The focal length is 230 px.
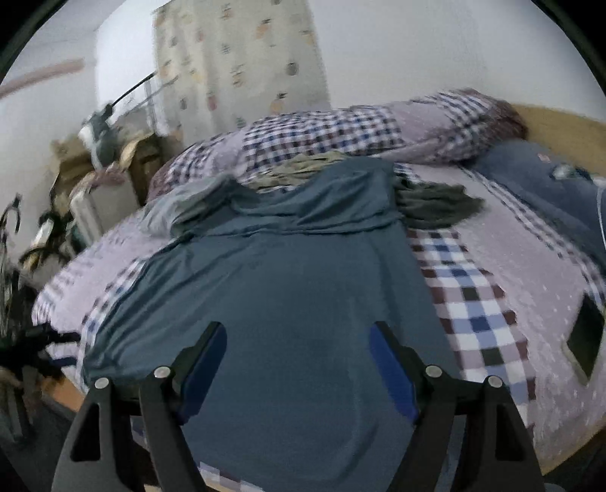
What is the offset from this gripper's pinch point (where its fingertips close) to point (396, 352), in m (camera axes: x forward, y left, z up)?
(-0.046, -0.038, 0.000)

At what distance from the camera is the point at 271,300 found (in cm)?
29.0

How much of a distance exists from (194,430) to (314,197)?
0.440 m

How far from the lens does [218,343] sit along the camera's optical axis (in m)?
0.096

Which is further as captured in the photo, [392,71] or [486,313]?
[392,71]

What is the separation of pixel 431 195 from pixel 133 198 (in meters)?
1.651

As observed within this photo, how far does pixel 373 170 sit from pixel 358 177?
0.132 ft

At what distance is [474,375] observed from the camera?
151 millimetres

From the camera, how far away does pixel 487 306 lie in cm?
21.0

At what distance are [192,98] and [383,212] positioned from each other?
63.46 inches

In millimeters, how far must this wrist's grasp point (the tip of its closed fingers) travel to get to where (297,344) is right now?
113

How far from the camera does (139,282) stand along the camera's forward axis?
37.3 centimetres

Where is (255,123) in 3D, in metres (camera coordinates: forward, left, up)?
(0.977, 0.213, 0.673)

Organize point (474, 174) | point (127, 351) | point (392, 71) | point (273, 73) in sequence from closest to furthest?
1. point (127, 351)
2. point (474, 174)
3. point (392, 71)
4. point (273, 73)

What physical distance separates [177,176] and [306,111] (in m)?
0.760

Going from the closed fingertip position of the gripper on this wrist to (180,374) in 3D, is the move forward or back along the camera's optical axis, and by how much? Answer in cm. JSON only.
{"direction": "back", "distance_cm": 6.2}

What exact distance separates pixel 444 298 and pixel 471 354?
0.087 meters

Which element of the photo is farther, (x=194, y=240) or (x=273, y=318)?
(x=194, y=240)

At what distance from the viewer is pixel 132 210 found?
1.248 m

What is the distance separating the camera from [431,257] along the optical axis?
13.36 inches

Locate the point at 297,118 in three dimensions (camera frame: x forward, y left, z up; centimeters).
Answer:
(94.1, 0.8, 67.0)

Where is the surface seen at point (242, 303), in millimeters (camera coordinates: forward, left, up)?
(292, 73, -52)

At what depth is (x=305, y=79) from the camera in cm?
105.8

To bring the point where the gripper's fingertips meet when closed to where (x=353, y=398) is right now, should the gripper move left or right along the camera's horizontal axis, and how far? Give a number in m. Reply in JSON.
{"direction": "right", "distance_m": 0.046}

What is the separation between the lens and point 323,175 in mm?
519

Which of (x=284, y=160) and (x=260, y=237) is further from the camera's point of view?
(x=284, y=160)

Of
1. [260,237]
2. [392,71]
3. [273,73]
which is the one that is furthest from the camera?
[273,73]
